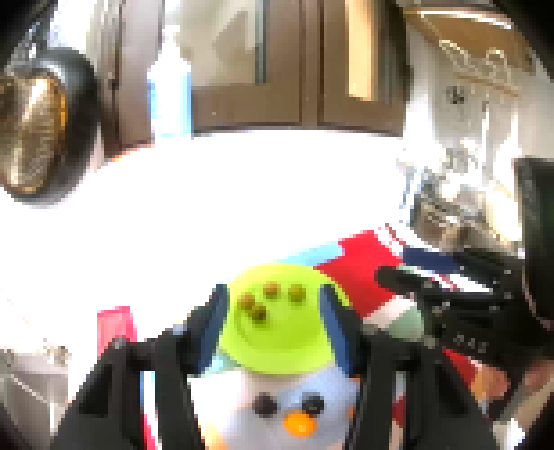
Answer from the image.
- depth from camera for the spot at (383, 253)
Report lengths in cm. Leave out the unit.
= 45.8
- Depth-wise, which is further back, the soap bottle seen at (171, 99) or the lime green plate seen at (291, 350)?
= lime green plate
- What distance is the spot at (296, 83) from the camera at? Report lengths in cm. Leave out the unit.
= 32.4
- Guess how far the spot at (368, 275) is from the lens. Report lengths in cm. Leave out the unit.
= 40.1
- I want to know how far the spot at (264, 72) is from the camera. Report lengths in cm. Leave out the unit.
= 29.6
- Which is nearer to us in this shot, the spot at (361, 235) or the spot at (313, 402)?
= spot at (313, 402)
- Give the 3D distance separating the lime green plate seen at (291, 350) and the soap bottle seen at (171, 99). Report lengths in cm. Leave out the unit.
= 37.7
